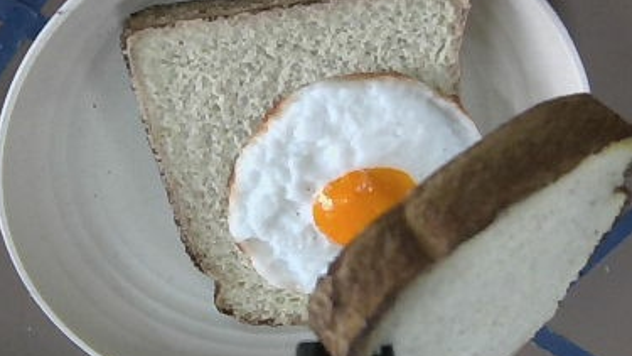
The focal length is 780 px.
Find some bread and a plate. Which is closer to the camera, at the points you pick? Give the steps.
Bread: pixel (469, 267), depth ≈ 15.0 cm
Plate: pixel (101, 260), depth ≈ 28.4 cm
Depths: 15.0 < 28.4
Closer: bread
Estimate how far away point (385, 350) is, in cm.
15.1
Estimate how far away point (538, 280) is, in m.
0.178
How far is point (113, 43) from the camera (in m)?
0.246
